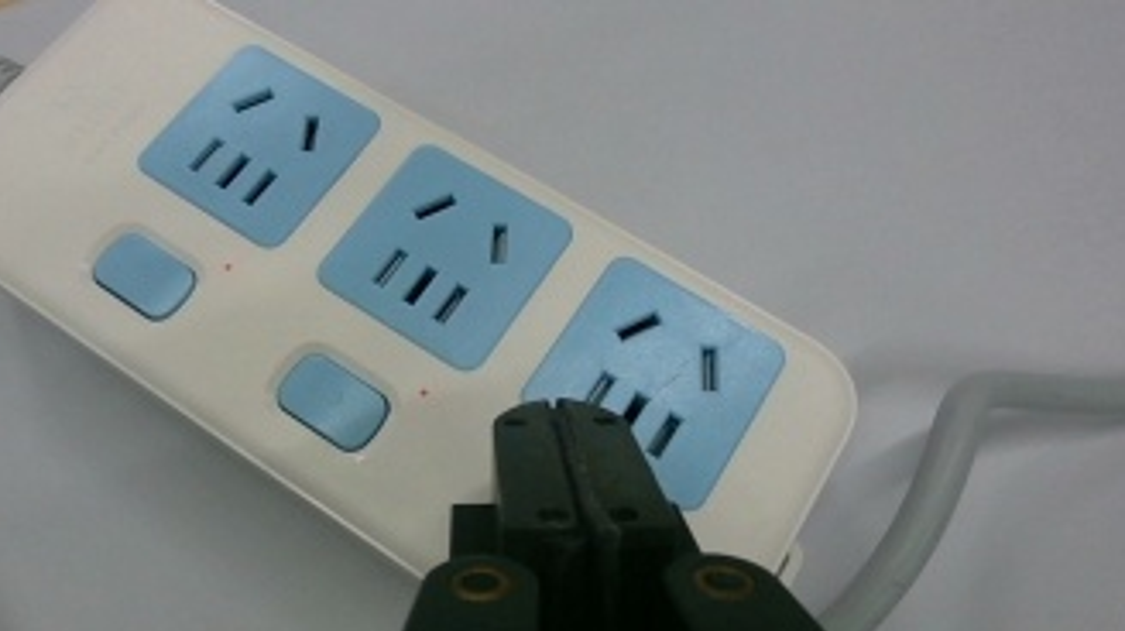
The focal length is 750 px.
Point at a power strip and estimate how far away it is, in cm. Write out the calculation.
Pixel: (334, 282)
Edges: (291, 485), (481, 152)
Span in the image = √((481 − 291)² + (485 − 152)²) = 383 px
True span ≈ 6.9 cm
Distance = focal length × true span / span in the image = 750 × 6.9 / 383 = 13.5 cm
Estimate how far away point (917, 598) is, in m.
0.142
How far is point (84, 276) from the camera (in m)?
0.129
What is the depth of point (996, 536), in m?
0.146
